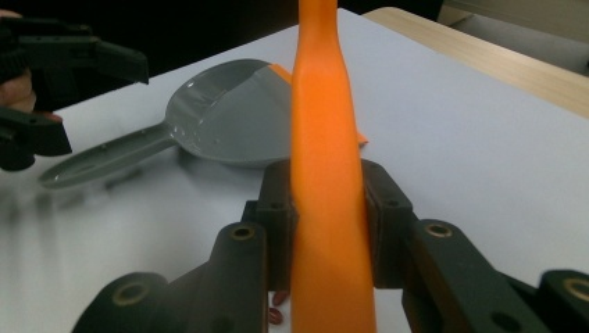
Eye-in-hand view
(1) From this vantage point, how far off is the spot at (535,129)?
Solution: about 259 mm
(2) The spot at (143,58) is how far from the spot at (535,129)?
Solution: about 328 mm
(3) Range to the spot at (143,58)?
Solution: about 227 mm
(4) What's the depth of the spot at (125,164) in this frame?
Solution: about 247 mm
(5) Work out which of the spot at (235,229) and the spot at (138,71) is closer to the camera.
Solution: the spot at (235,229)
